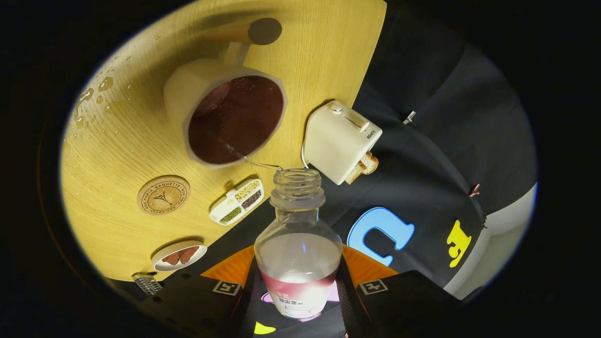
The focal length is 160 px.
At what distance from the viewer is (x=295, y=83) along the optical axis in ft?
0.851

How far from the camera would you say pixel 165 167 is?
161 millimetres

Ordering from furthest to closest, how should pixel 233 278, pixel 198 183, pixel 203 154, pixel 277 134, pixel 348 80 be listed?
pixel 348 80 > pixel 277 134 > pixel 198 183 > pixel 203 154 > pixel 233 278

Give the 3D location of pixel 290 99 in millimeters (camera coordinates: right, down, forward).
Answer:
(-20, -152, 287)

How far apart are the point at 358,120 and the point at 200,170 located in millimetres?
346

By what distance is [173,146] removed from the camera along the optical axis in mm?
157

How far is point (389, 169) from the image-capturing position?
2.369ft

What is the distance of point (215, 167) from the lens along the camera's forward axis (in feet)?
0.340

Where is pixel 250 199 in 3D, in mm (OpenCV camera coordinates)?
(-127, 88, 397)

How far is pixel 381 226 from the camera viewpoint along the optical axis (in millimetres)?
607

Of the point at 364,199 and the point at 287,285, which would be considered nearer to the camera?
the point at 287,285

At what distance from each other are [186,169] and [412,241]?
34.83 inches

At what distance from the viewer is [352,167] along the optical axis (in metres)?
0.384

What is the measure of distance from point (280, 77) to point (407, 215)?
0.789 m

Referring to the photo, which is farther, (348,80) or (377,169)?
(377,169)

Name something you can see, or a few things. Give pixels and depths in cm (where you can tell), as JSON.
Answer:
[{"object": "white cup", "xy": [227, 114]}, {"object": "metal clip", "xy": [146, 283]}, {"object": "small dish", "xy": [180, 256], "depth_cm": 28.0}, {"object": "white toaster", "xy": [340, 139], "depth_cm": 34.8}, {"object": "yellow wooden table", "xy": [127, 139]}, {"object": "clear plastic bottle", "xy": [297, 239]}]

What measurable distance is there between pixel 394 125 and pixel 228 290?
105.1 cm

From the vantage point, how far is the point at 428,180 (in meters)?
0.702
